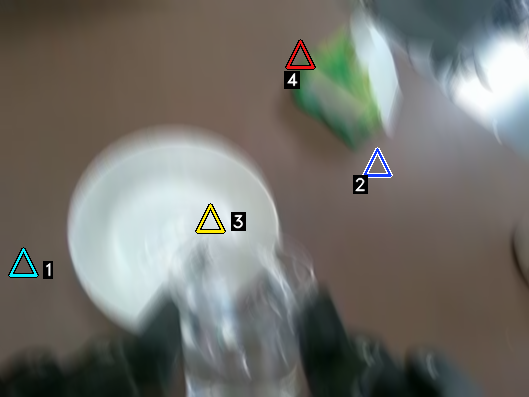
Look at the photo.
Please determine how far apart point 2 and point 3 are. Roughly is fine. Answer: 0.24 m
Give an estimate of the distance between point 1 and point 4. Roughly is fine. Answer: 0.40 m
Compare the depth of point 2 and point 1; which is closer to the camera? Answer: point 1
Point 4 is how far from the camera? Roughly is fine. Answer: 0.45 m
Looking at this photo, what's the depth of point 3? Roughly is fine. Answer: 0.24 m
